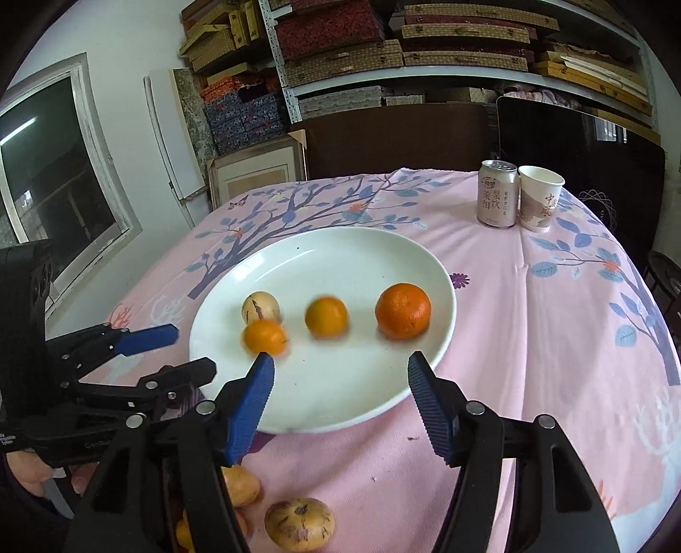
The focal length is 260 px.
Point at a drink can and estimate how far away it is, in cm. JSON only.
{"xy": [497, 177], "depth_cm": 28.5}
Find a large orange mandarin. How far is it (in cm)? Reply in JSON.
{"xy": [403, 308], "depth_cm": 20.2}
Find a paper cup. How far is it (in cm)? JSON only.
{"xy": [540, 185], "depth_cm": 25.2}
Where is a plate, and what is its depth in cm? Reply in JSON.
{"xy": [330, 385], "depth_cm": 19.9}
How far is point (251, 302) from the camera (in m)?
0.24
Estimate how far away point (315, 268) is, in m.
0.32
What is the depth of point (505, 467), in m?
0.12
